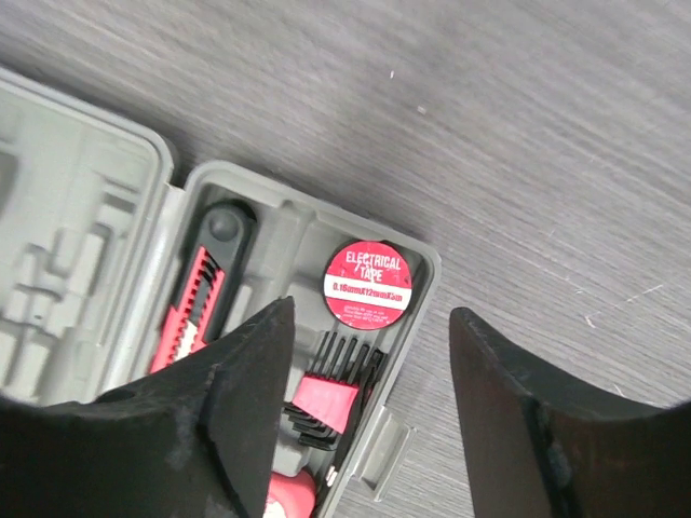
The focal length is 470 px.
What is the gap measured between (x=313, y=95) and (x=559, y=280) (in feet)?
0.515

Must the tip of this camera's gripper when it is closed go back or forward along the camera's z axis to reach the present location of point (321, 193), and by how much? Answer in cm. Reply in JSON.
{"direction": "forward", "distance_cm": 8.5}

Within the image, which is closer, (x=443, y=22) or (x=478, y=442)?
(x=478, y=442)

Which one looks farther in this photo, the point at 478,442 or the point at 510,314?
the point at 510,314

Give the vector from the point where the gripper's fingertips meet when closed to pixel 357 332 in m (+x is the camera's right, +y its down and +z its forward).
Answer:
(-0.001, 0.019, 0.083)

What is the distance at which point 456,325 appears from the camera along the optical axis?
0.131 m

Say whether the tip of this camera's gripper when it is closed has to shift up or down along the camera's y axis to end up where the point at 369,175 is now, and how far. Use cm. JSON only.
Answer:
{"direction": "up", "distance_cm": 5.9}

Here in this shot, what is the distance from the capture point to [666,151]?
0.225m

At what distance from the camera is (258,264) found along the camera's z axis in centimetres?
23.3

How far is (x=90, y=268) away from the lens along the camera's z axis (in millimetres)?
224

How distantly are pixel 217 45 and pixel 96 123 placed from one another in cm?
6.8

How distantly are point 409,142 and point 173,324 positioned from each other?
0.144 m

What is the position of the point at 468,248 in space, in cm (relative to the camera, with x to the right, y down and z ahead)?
(6.3, -0.5, 23.7)

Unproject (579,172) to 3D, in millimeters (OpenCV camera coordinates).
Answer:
(119, -44, 228)

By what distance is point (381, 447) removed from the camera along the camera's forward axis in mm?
234

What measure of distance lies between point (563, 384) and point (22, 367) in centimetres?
25.4

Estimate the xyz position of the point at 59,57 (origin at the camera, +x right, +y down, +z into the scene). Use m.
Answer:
(-0.132, -0.094, 0.226)

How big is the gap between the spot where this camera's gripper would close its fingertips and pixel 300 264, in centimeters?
9.0

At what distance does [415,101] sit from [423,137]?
0.057 ft

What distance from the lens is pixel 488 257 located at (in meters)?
0.237

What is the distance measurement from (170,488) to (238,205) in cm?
16.8

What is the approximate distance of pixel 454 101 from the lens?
224 mm

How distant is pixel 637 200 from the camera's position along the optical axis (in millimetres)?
230

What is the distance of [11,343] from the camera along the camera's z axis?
237mm
